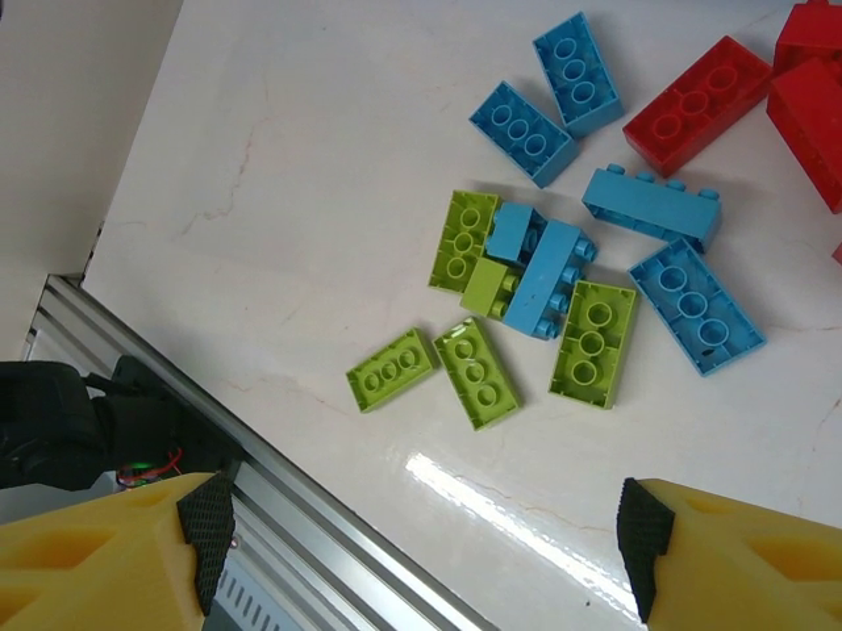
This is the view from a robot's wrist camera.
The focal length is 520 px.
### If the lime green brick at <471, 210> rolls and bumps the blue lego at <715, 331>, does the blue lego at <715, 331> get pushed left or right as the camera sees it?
right

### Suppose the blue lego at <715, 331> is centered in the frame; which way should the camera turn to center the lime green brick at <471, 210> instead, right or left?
left

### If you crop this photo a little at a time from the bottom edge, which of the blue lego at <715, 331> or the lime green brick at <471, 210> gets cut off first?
the blue lego

